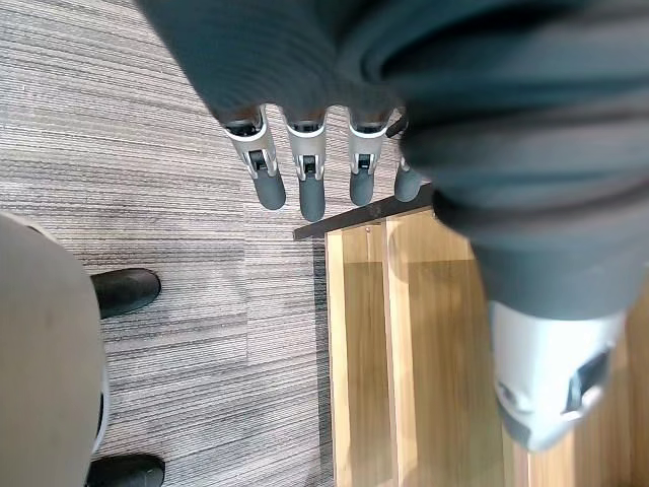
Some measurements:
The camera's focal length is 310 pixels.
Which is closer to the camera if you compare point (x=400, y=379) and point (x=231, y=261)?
point (x=400, y=379)
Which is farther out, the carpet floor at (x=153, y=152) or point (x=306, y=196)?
the carpet floor at (x=153, y=152)
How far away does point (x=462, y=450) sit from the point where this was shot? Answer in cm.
37.9 cm
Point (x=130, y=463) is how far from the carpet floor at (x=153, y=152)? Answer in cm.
47.8 cm
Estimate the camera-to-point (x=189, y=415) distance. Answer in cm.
50.5 cm
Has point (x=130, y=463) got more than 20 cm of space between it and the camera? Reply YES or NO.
YES
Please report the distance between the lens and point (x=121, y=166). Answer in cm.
47.5 cm
